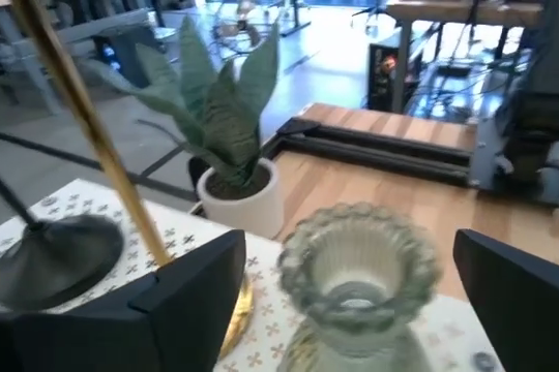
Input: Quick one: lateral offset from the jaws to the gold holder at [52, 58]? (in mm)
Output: Left by 84 mm.
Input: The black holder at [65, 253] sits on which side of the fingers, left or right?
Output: Left.
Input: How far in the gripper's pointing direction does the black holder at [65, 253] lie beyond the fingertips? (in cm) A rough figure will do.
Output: Approx. 7 cm.
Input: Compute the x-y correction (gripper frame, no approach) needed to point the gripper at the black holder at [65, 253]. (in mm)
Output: Left by 155 mm, down by 43 mm.
